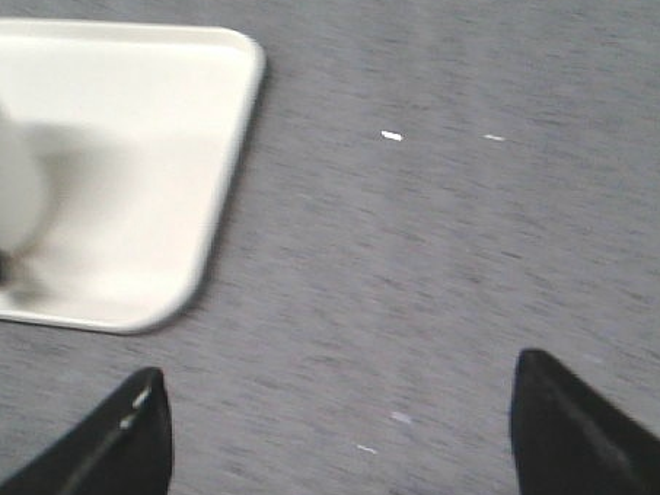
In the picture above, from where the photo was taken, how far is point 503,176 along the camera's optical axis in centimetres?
37.9

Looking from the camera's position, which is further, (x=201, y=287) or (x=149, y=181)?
(x=149, y=181)

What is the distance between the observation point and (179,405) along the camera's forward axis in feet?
1.056

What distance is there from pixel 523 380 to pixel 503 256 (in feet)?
0.820

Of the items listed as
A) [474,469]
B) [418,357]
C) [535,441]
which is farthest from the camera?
[418,357]

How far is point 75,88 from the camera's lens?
45.3cm

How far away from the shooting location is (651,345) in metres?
0.316

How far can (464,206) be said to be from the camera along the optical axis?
0.370 meters

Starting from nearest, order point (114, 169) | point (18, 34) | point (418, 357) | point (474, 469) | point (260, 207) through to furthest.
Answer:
1. point (474, 469)
2. point (418, 357)
3. point (260, 207)
4. point (114, 169)
5. point (18, 34)

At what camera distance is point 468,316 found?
333 mm

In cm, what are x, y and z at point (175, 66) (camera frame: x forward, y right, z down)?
(45.4, -9.8, -11.6)

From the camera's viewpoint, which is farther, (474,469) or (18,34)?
(18,34)

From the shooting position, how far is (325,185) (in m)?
0.387

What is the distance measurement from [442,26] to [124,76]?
20.5 centimetres

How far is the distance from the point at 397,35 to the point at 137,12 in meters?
0.183

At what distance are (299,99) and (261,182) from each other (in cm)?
6.6

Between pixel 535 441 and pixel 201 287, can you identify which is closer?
pixel 535 441

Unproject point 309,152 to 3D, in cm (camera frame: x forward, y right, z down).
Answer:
(40.2, -1.2, -5.4)

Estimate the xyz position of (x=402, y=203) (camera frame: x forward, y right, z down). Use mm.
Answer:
(375, 38, -23)

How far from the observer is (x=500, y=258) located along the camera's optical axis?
1.147 ft

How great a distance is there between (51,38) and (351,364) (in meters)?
0.321

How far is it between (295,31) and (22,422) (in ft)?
0.931

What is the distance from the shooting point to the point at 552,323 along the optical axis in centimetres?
32.7
